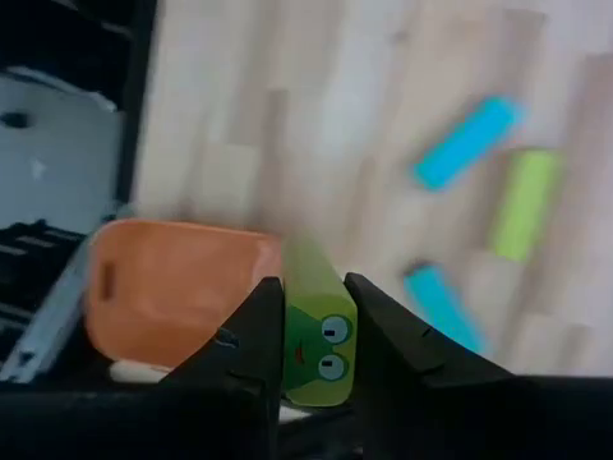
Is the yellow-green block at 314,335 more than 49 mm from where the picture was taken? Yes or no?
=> Yes
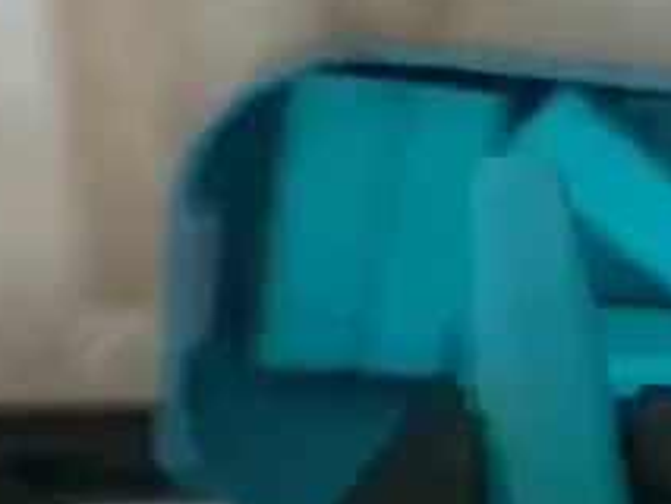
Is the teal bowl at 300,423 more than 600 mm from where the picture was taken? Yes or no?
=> No
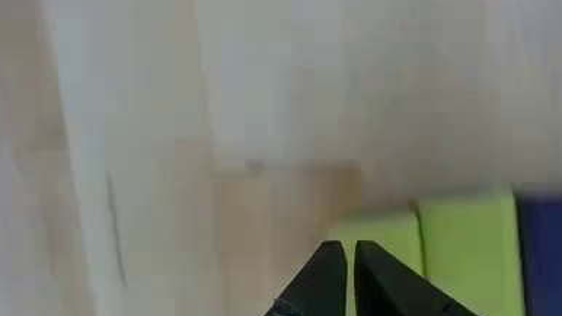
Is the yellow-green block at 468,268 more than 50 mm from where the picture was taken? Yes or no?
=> Yes
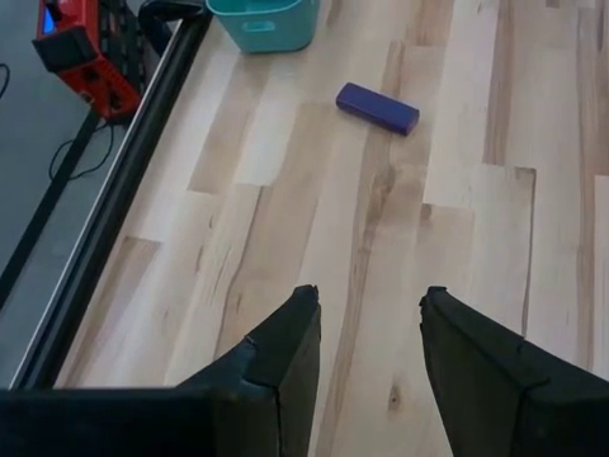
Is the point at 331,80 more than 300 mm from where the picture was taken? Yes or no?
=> Yes
